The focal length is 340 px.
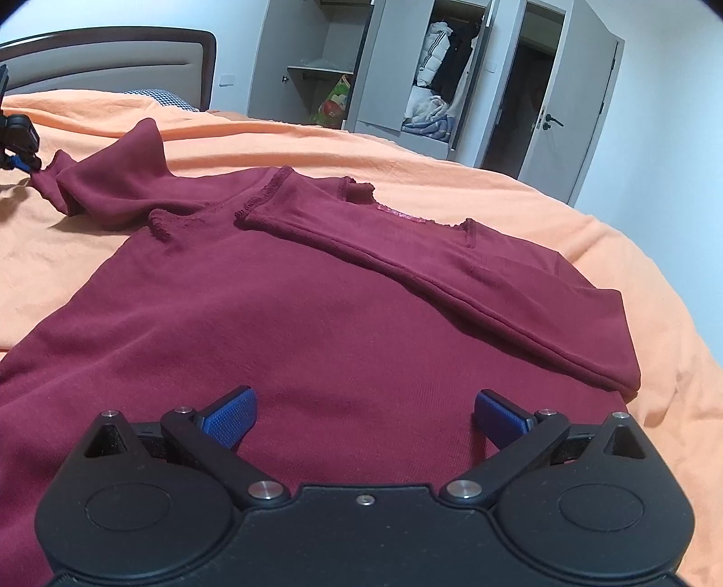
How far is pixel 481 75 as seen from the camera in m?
2.054

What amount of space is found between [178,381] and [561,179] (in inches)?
107.33

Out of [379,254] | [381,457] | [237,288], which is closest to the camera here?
[381,457]

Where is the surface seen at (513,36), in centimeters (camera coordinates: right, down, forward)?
(111.4, -209.3, 176.7)

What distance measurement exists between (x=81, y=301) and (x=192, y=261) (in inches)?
3.36

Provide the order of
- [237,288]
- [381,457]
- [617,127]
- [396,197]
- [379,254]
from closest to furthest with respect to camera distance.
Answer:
[381,457] < [237,288] < [379,254] < [396,197] < [617,127]

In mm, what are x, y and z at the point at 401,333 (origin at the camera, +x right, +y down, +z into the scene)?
(20, 15, 199)

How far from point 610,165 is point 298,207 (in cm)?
286.6

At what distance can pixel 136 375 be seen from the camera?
5.17 inches

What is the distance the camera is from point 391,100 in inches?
92.92

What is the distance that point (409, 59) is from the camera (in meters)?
2.134

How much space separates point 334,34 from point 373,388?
3.780 meters

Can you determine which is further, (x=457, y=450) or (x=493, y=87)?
(x=493, y=87)

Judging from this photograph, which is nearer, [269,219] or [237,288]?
[237,288]

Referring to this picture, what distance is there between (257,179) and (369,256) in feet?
0.567

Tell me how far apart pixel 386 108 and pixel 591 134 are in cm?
169.0

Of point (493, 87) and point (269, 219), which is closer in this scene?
point (269, 219)

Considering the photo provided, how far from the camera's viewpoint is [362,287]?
0.218 metres

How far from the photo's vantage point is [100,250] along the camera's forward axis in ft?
0.681

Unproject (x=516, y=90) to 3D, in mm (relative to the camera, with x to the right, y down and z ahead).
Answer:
(1698, -2506, 2991)

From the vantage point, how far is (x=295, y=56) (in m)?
2.449

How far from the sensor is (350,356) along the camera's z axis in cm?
17.4

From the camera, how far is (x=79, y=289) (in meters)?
0.164
